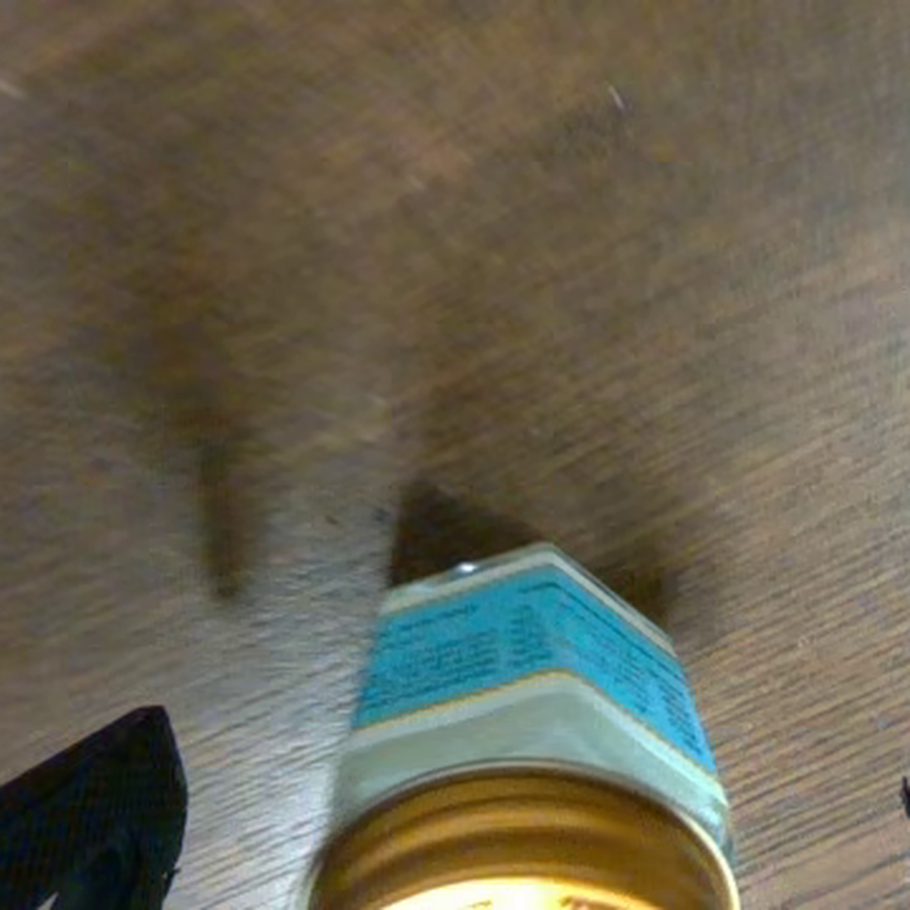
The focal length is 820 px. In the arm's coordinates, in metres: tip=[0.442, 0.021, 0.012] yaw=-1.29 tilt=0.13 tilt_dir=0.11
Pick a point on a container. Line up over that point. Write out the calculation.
Container: pixel (529, 792)
Going straight down, the gripper lands at: (546, 631)
Gap right in the picture ≈ -0.001 m
Gap up in the picture ≈ 0.013 m (measured parallel to the ground, though from here the point appears below the landing spot)
Picture right, in the arm's axes = (cos(yaw), sin(yaw)) = (cos(-1.29), sin(-1.29)) = (0.277, -0.961)
Picture up, in the arm's axes = (-sin(yaw), cos(yaw)) = (0.961, 0.277)
Move = gap right × picture right + gap up × picture up = -0.001 × (0.277, -0.961) + 0.013 × (0.961, 0.277) = (0.012, 0.005) m
Target = tip + move = (0.442, 0.021) + (0.012, 0.005) = (0.454, 0.026) m
Distance to move = √(0.012² + 0.005²) = 0.013 m
Lined up before moving (within 0.02 m)? 0.013 < 0.02, so yes
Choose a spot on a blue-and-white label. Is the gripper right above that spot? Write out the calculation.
Blue-and-white label: pixel (521, 628)
Going straight down, the gripper lands at: (546, 631)
Gap right in the picture ≈ -0.003 m
Gap up in the picture ≈ 0.014 m
Picture right, in the arm's axes = (cos(yaw), sin(yaw)) = (cos(-1.29), sin(-1.29)) = (0.277, -0.961)
Picture up, in the arm's axes = (-sin(yaw), cos(yaw)) = (0.961, 0.277)
Move = gap right × picture right + gap up × picture up = -0.003 × (0.277, -0.961) + 0.014 × (0.961, 0.277) = (0.013, 0.007) m
Target = tip + move = (0.442, 0.021) + (0.013, 0.007) = (0.455, 0.028) m
Distance to move = √(0.013² + 0.007²) = 0.015 m
Lined up (within 0.02 m)? 0.015 < 0.02, so yes
